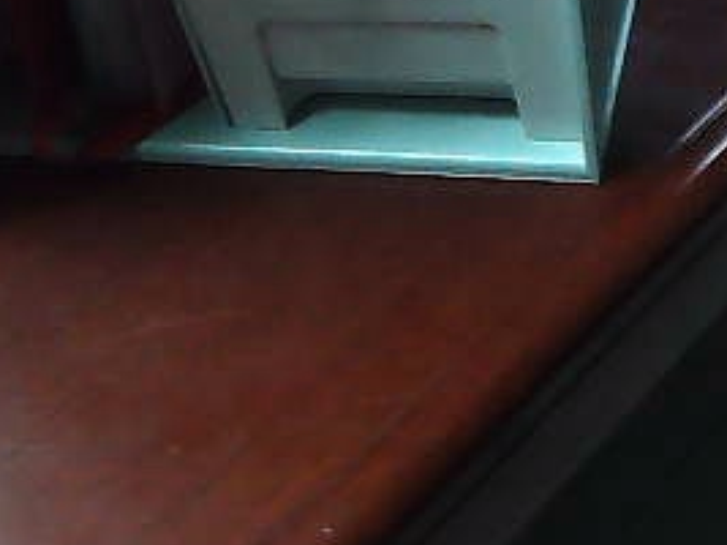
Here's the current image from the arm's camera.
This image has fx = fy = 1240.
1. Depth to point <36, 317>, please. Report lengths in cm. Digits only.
36.6
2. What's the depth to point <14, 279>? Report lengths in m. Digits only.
0.378
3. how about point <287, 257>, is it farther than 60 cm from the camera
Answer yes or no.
No.
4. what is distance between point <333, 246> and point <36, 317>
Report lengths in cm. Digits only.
8.7
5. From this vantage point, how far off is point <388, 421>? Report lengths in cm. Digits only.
31.3
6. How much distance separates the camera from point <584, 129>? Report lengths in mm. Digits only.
338
